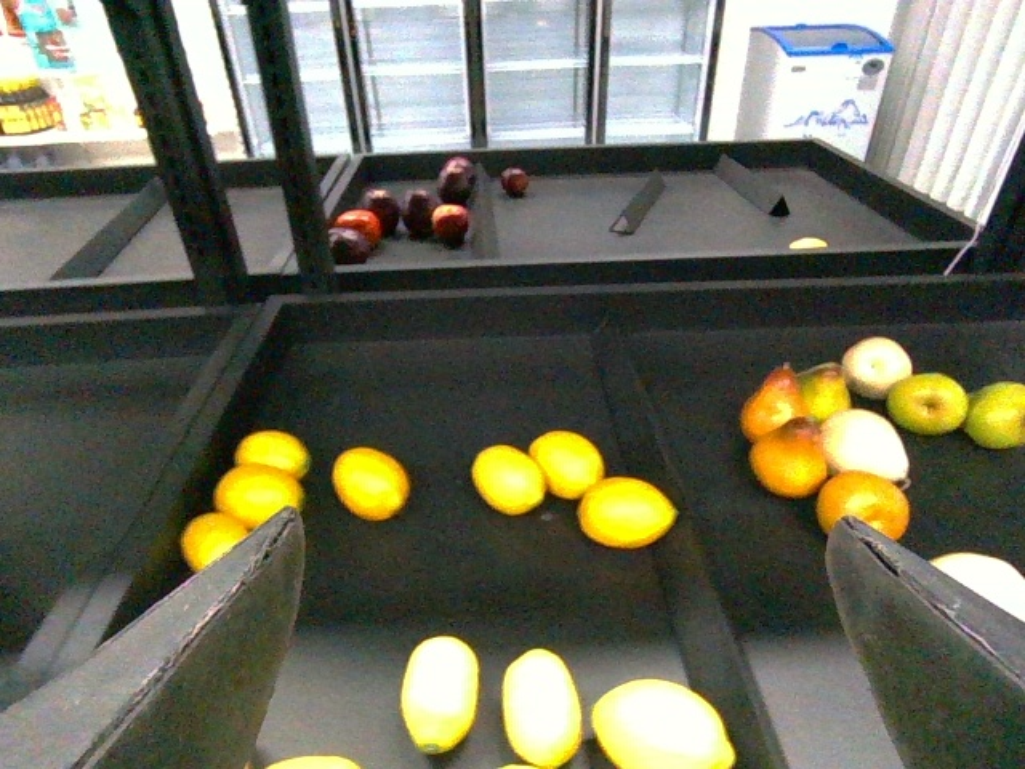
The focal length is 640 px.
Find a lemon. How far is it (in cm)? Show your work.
Location: (627, 511)
Opposite edges: (595, 484), (653, 542)
Span in pixels = sqrt((653 - 595)**2 + (542 - 484)**2) = 82 px
Physical span ~ 7.9 cm
Depth = focal length * physical span / span in pixels = 640 * 7.9 / 82 = 61.7 cm
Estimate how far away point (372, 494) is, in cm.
66.1
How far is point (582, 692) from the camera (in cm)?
51.3
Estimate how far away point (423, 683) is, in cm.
47.6
